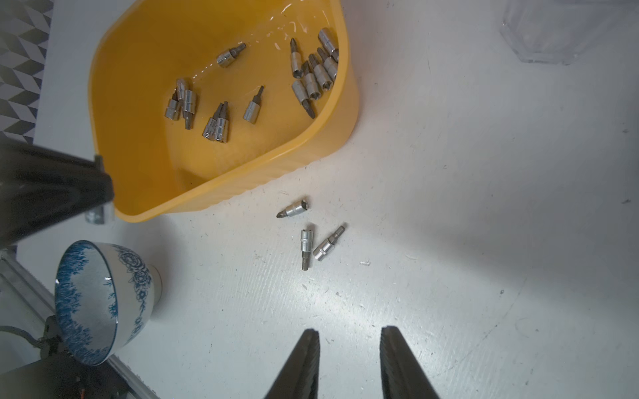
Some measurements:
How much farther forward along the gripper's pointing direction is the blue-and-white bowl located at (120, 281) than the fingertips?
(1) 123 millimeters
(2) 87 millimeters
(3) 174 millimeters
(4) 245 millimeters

(2)

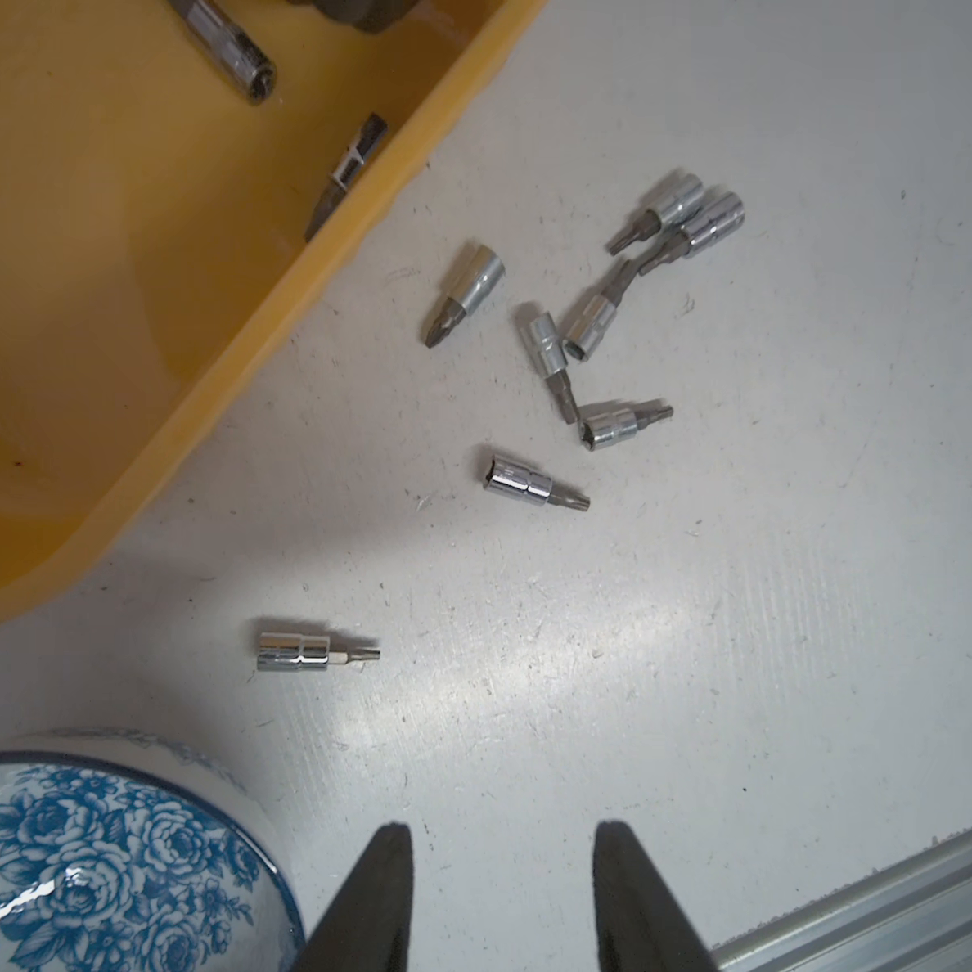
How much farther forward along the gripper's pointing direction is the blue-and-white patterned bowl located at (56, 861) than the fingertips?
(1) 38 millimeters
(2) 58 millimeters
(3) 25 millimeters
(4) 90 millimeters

(1)

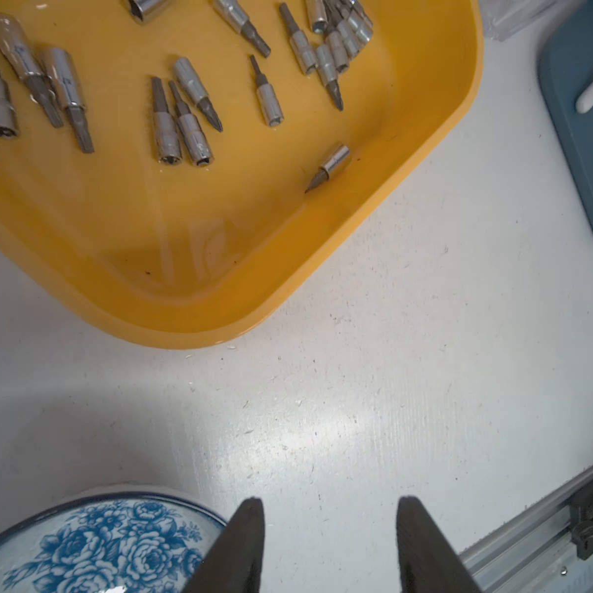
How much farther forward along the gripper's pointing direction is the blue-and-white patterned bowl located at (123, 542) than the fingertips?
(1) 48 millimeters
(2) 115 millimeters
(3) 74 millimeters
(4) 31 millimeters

(4)

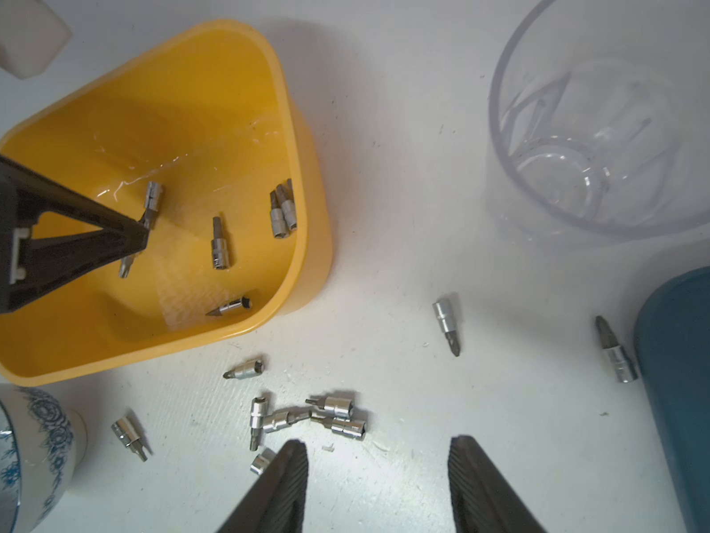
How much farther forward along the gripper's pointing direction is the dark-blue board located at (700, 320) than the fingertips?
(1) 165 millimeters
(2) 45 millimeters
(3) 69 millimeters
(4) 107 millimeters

(3)

